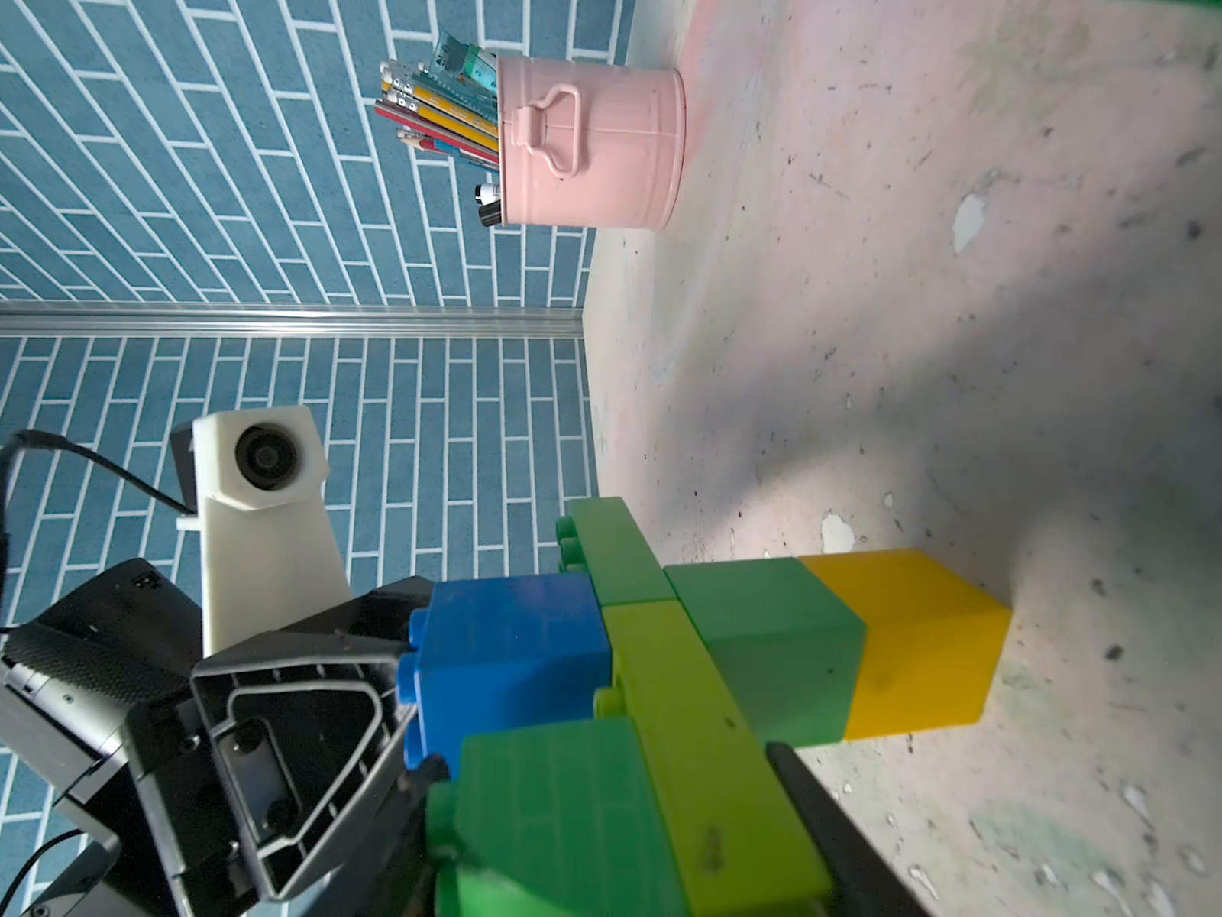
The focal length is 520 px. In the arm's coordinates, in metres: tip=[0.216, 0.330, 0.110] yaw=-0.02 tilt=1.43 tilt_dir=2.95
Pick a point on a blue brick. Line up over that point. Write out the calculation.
Blue brick: pixel (512, 659)
Going straight down, the gripper lands at: (1081, 716)
Error right in the image ≈ -0.012 m
Error up in the image ≈ 0.015 m
Image right, in the arm's axes = (cos(yaw), sin(yaw)) = (cos(-0.02), sin(-0.02)) = (1.000, -0.020)
Image up, in the arm's axes = (-sin(yaw), cos(yaw)) = (0.020, 1.000)
Move = error right · image right + error up · image up = -0.012 · (1.000, -0.020) + 0.015 · (0.020, 1.000) = (-0.012, 0.015) m
Target = tip + move = (0.216, 0.330) + (-0.012, 0.015) = (0.204, 0.345) m
Distance to move = √((-0.012)² + 0.015²) = 0.019 m
Lined up before the move (within 0.02 m)? 0.019 < 0.02, so yes
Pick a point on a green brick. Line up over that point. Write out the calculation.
Green brick: pixel (552, 809)
Going straight down, the gripper lands at: (1081, 716)
Error right in the image ≈ 0.020 m, after correcting for the viewing angle (in raw pixels, the point is left of the landing spot)
Error up in the image ≈ 0.014 m, after correcting for the viewing angle (in raw pixels, the point is below the landing spot)
Image right, in the arm's axes = (cos(yaw), sin(yaw)) = (cos(-0.02), sin(-0.02)) = (1.000, -0.020)
Image up, in the arm's axes = (-sin(yaw), cos(yaw)) = (0.020, 1.000)
Move = error right · image right + error up · image up = 0.020 · (1.000, -0.020) + 0.014 · (0.020, 1.000) = (0.020, 0.014) m
Target = tip + move = (0.216, 0.330) + (0.020, 0.014) = (0.236, 0.344) m
Distance to move = √(0.020² + 0.014²) = 0.024 m
Lined up before the move (within 0.02 m)? 0.024 ≥ 0.02, so no
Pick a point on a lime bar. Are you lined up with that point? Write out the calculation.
Lime bar: pixel (686, 716)
Going straight down, the gripper lands at: (1081, 716)
Error right in the image ≈ 0.009 m, after correcting for the viewing angle (in raw pixels, the point is left of the landing spot)
Error up in the image ≈ 0.017 m
Image right, in the arm's axes = (cos(yaw), sin(yaw)) = (cos(-0.02), sin(-0.02)) = (1.000, -0.020)
Image up, in the arm's axes = (-sin(yaw), cos(yaw)) = (0.020, 1.000)
Move = error right · image right + error up · image up = 0.009 · (1.000, -0.020) + 0.017 · (0.020, 1.000) = (0.009, 0.017) m
Target = tip + move = (0.216, 0.330) + (0.009, 0.017) = (0.225, 0.347) m
Distance to move = √(0.009² + 0.017²) = 0.019 m
Lined up (within 0.02 m)? 0.019 < 0.02, so yes
